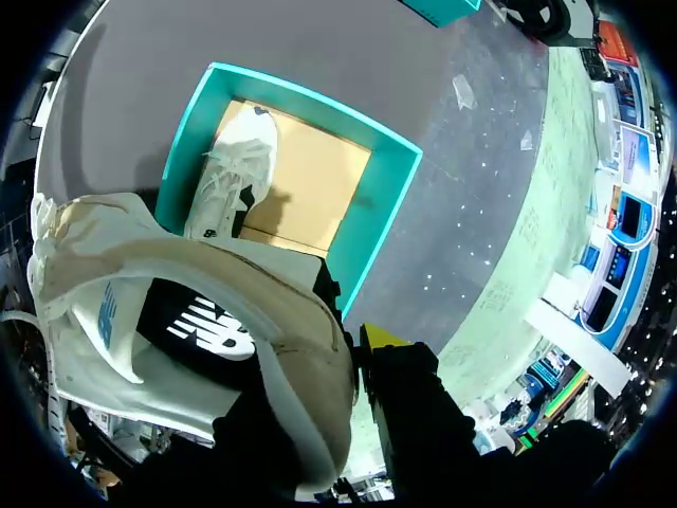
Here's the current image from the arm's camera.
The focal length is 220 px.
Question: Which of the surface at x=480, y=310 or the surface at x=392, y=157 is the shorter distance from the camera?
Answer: the surface at x=392, y=157

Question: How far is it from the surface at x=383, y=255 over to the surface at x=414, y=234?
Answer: ~0.8 feet

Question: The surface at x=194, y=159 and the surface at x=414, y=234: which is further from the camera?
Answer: the surface at x=414, y=234

